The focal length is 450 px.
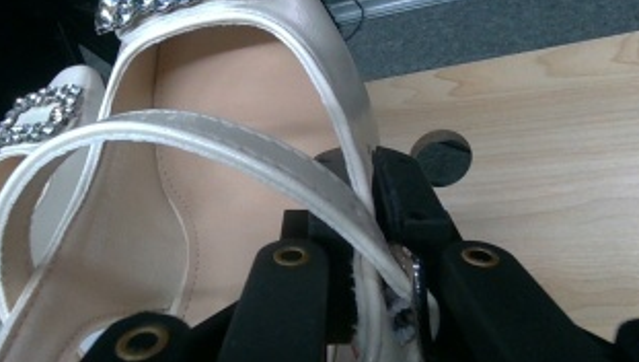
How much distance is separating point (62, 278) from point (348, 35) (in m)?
1.229

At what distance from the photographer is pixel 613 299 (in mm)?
283

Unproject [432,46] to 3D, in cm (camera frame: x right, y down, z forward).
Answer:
(28.5, -34.0, 111.8)

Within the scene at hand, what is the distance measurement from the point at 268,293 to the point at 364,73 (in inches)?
45.60

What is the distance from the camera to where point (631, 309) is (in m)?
0.277

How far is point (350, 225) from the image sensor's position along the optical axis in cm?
7.8

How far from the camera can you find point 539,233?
0.312 meters

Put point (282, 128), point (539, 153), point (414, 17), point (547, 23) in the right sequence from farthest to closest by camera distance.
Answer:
point (414, 17) > point (547, 23) > point (539, 153) > point (282, 128)

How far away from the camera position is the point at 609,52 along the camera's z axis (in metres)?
0.335

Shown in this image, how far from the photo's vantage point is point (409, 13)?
3.886ft

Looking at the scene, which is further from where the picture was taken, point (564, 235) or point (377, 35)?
point (377, 35)

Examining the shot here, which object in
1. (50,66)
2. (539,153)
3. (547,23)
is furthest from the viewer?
(50,66)

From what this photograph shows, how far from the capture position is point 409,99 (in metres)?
0.390

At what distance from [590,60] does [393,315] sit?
0.344m

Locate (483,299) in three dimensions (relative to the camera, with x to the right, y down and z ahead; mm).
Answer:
(23, 17, 64)

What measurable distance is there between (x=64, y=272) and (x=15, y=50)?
4.653ft

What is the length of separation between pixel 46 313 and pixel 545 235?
0.997ft

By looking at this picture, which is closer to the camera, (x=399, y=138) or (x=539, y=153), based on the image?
(x=539, y=153)

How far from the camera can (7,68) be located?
1.218 m

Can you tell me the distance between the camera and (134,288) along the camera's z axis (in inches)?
5.53

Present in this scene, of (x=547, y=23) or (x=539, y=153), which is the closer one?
(x=539, y=153)

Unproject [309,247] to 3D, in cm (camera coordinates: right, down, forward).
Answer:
(-0.2, 1.2, 7.8)

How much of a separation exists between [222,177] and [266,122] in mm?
26
